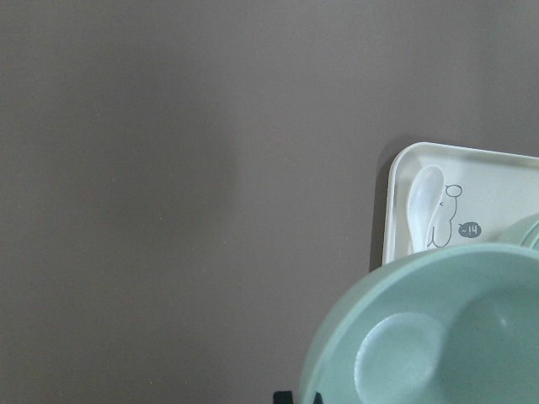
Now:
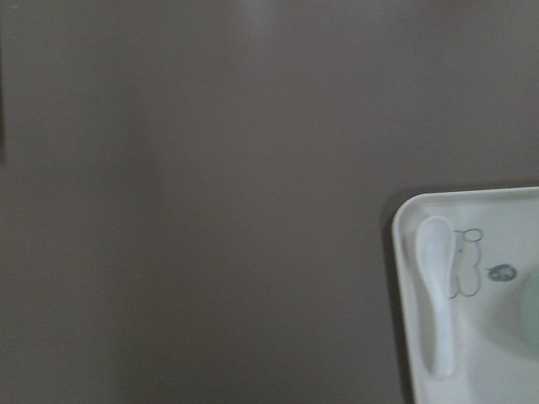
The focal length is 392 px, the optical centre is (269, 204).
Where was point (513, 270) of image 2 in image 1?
[479, 228]
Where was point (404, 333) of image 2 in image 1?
hidden
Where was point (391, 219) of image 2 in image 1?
[390, 162]
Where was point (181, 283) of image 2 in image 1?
[167, 192]
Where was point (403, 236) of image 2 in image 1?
[397, 181]
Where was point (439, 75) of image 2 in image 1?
[454, 29]
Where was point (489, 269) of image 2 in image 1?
[460, 225]
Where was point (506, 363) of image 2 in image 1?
hidden
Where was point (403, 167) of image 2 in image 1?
[407, 112]
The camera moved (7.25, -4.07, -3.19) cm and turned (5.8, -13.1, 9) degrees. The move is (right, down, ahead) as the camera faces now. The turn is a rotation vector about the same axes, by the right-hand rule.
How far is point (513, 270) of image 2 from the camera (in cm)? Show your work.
In image 1: (479, 228)
Lens distortion: small
Without the rotation = (479, 228) rotated by (-5.8, 13.1, -9) degrees = (620, 229)
Parallax in x = 620 - 513 = 107 px
Pixels from centre = 620 - 269 = 351 px
Depth = (focal length × move right - pixels from centre × move ahead) / parallax = (392 × 7.25 - 351 × (-3.19)) / 107 = (2842 - (-1119.69)) / 107 = 3961.69 / 107 = 37.0 cm
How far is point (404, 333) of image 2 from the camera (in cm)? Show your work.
In image 1: hidden, so can't triangulate
Depth ≈ 35.9 cm
